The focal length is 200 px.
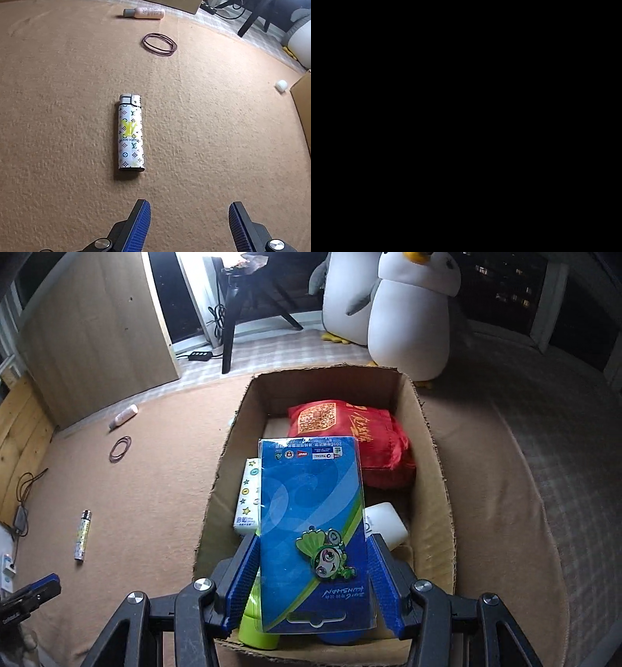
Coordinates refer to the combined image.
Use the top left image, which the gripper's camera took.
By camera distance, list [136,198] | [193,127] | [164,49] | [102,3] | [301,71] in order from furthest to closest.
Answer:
[301,71]
[102,3]
[164,49]
[193,127]
[136,198]

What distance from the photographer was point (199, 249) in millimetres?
155

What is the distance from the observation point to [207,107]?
0.25m

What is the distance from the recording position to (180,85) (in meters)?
0.26

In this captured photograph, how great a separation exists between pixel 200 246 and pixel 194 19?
42.5cm

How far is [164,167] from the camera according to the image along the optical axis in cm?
19.3

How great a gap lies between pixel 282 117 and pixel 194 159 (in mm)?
203

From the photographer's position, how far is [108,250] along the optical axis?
7.2cm

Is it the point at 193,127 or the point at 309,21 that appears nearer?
the point at 193,127

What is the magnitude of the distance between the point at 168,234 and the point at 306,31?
2.034ft

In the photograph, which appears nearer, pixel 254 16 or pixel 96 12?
pixel 96 12

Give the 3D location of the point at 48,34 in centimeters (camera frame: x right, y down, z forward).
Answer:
(-16.7, -14.1, 25.4)

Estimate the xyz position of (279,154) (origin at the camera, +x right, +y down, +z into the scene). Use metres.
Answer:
(0.173, 0.037, 0.247)

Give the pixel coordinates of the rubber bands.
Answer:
[160, 43]

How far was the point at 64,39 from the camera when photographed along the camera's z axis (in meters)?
0.26

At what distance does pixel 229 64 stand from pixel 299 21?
0.39 metres

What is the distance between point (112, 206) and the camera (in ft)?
0.53

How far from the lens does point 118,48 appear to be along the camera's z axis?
27.0 cm

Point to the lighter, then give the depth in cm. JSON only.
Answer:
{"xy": [130, 134], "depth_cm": 19.0}
